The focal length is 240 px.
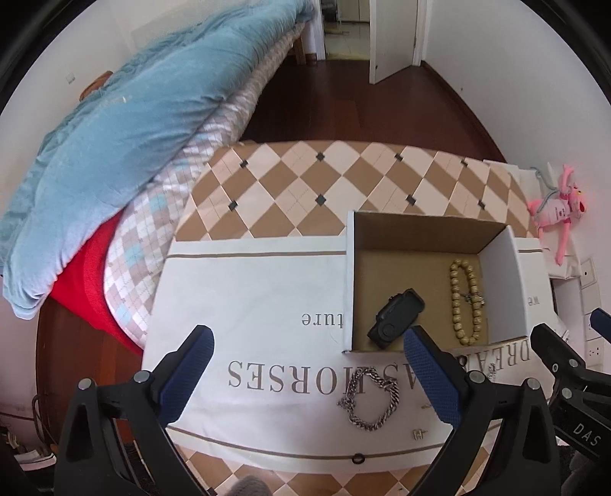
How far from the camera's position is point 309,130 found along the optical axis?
1029 mm

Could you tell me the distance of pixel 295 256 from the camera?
0.268 metres

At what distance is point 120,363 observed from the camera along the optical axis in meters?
0.650

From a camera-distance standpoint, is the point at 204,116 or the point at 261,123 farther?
the point at 261,123

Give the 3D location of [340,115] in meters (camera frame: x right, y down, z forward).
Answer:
(0.176, -0.758, 1.064)

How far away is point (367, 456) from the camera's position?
16.9 centimetres

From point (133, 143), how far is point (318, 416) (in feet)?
1.405

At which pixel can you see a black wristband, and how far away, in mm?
(397, 319), 175 mm

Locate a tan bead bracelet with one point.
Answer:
[466,301]

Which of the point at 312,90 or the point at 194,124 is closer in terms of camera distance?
the point at 194,124

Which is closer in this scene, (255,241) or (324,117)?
(255,241)

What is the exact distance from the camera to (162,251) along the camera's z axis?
30.0cm

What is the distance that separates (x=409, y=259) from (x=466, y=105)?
1.484m

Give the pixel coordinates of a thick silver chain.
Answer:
(369, 401)

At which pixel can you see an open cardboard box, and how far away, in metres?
(349, 267), 0.181 metres

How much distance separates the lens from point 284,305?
0.246 metres

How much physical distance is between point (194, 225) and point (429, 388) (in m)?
0.325

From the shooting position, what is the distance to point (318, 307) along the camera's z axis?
0.792 feet

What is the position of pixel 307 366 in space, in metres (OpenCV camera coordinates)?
(0.001, 0.107, 0.217)

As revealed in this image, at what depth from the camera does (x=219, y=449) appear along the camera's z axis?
0.598ft

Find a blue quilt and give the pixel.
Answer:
(115, 126)

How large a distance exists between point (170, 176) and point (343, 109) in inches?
43.60
